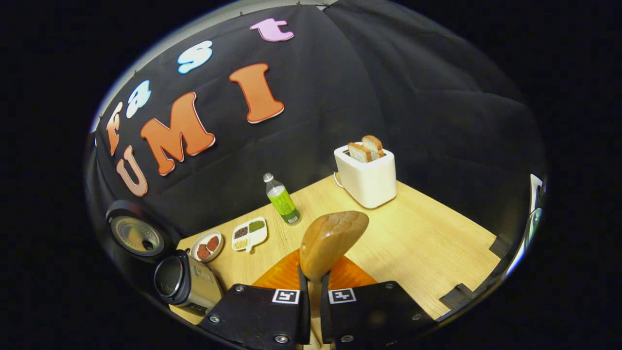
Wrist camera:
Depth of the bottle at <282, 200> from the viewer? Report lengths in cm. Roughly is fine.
Approximately 44 cm.
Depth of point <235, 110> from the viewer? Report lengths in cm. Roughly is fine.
Approximately 51 cm.
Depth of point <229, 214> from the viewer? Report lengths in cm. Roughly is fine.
Approximately 68 cm.
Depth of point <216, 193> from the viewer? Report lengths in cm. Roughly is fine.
Approximately 63 cm.
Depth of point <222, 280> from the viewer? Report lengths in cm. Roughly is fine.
Approximately 33 cm.
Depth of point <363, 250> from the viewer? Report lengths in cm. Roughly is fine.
Approximately 32 cm.
